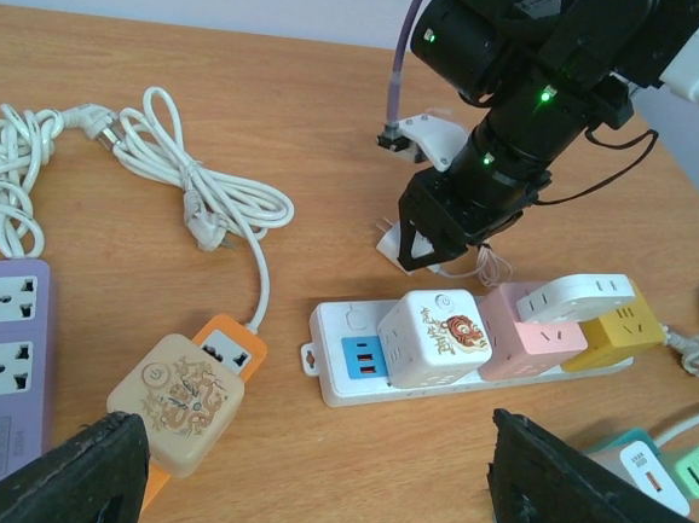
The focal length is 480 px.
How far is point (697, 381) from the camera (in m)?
0.484
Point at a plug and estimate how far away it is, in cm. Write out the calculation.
Location: (625, 331)
Endpoints: (563, 369), (651, 311)
Apparent size = √((651 - 563)² + (369 - 311)²) = 105 px
Physical size ≈ 8.4 cm
Depth = focal length × physical size / apparent size = 480 × 8.4 / 105 = 38.4 cm
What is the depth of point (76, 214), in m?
0.396
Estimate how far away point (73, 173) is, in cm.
41.6
